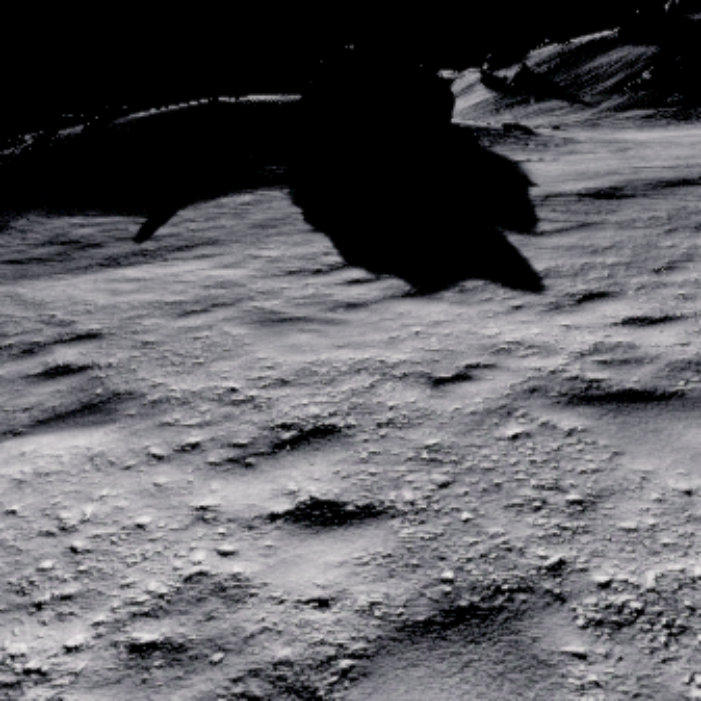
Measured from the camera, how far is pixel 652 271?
7982 mm

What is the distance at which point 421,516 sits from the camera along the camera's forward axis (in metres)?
3.76

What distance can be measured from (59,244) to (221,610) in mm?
13271

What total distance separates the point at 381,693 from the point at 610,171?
15.5m

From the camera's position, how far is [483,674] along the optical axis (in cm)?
266

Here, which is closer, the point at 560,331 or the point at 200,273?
the point at 560,331

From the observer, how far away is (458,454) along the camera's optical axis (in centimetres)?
435

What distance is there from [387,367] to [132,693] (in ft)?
12.1

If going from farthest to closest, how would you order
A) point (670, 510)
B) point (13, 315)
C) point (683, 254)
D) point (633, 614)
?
1. point (13, 315)
2. point (683, 254)
3. point (670, 510)
4. point (633, 614)

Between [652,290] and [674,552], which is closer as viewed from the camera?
[674,552]

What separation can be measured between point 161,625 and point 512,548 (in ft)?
5.74

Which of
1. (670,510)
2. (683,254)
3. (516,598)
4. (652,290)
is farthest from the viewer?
(683,254)

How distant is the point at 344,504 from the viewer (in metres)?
3.97

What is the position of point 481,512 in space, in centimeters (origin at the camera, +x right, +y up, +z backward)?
(75, -92, -373)

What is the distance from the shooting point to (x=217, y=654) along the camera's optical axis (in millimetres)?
2906

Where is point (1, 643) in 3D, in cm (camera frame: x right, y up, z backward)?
(-157, -133, -310)

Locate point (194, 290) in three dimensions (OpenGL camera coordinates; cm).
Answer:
(-221, 86, -968)

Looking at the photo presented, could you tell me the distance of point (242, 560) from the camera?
11.6ft

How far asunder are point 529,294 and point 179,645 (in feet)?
19.6

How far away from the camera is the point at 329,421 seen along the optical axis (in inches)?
199

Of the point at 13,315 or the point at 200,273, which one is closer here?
the point at 13,315

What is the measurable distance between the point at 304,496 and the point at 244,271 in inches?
281

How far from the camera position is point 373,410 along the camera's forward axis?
512 cm
